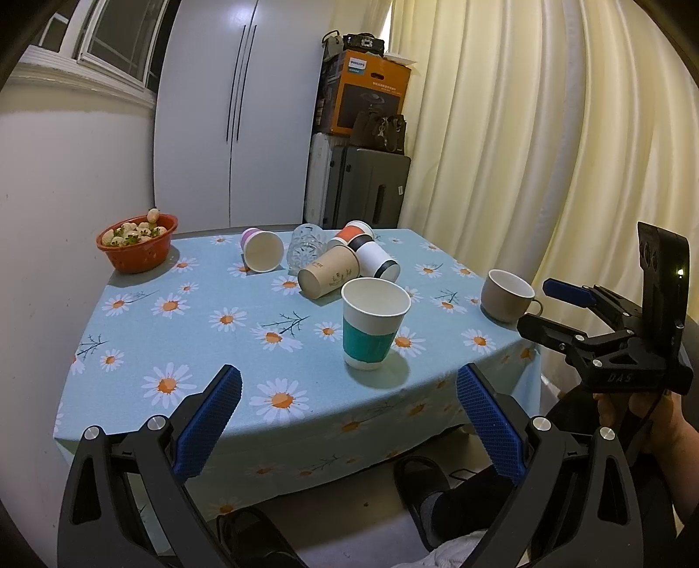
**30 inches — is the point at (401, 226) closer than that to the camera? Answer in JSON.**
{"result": false}

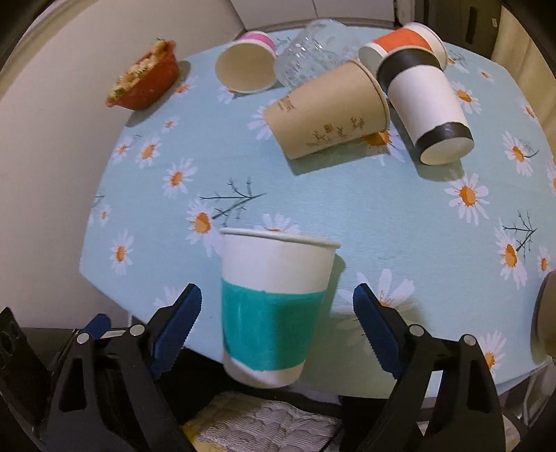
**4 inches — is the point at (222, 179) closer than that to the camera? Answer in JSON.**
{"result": false}

